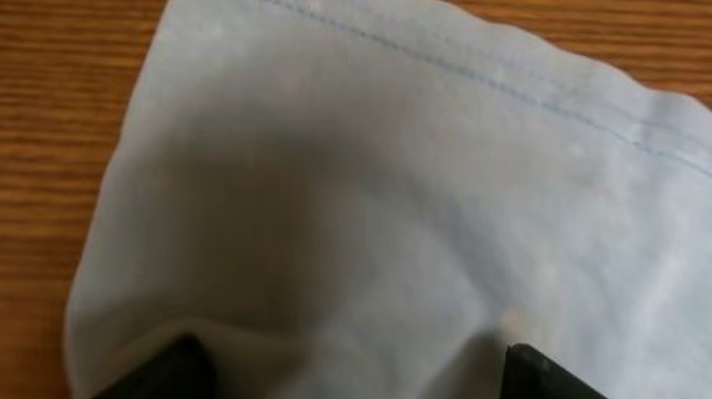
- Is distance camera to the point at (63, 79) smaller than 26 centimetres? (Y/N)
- Y
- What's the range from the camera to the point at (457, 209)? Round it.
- around 11 centimetres
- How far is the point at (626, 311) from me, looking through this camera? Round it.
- around 11 centimetres
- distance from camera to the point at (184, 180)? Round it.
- around 11 centimetres
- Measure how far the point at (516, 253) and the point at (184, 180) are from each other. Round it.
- around 8 centimetres
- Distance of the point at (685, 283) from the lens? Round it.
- around 11 centimetres
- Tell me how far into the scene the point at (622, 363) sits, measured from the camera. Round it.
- around 11 centimetres
